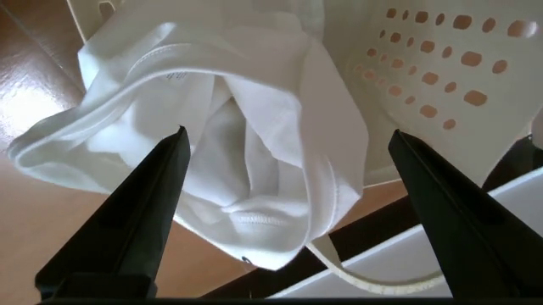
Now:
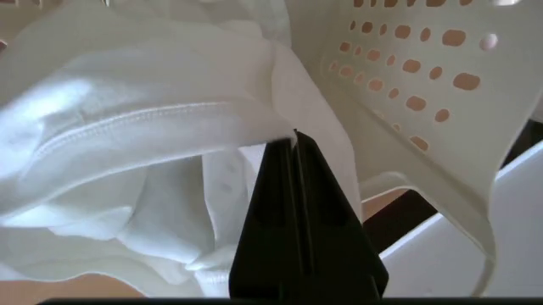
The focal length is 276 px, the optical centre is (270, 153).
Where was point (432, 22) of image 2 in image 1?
[455, 42]
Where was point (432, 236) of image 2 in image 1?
[419, 240]
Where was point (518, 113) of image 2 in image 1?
[514, 132]
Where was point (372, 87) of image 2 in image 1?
[391, 92]
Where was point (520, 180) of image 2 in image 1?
[509, 201]
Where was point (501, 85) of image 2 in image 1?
[504, 105]
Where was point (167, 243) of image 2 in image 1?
[211, 189]
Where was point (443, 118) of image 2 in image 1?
[449, 126]
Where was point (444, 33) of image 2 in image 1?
[463, 53]
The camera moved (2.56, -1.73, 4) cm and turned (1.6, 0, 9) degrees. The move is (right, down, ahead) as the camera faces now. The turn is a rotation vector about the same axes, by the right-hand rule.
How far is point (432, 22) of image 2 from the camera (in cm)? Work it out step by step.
In image 1: (455, 42)
Lens distortion: small
Without the rotation = (455, 42) rotated by (-1.6, 0, -9) degrees = (434, 24)
Disparity in x = 434 − 432 = 2 px, too small to triangulate
Depth ≈ 28.2 cm
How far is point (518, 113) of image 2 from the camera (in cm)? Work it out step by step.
In image 1: (514, 132)
Lens distortion: small
Without the rotation = (514, 132) rotated by (-1.6, 0, -9) degrees = (507, 102)
Disparity in x = 507 − 518 = -11 px
Pixels from centre = 507 − 270 = 237 px
Depth = (focal length × move right − pixels from centre × move ahead) ÷ disparity = (276 × 2.56 − 237 × 4) ÷ (-11) = (706.56 − 948) ÷ (-11) = -241.44 ÷ (-11) = 21.9 cm
